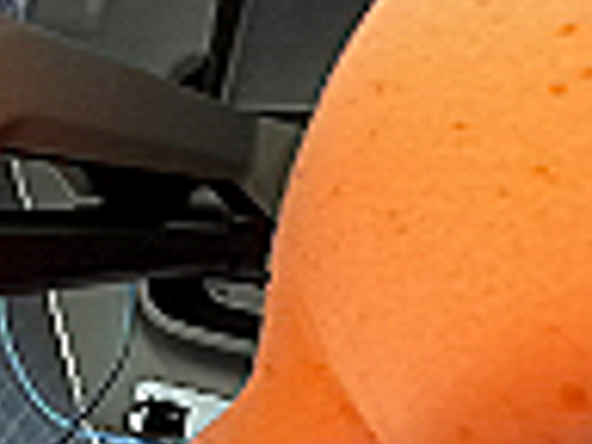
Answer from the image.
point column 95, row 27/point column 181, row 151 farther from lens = Point column 95, row 27
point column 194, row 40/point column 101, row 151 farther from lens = Point column 194, row 40
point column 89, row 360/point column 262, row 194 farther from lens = Point column 89, row 360
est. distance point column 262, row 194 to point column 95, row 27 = 35.5 cm
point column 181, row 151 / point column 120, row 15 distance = 36.7 cm
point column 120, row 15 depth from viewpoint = 52.4 cm
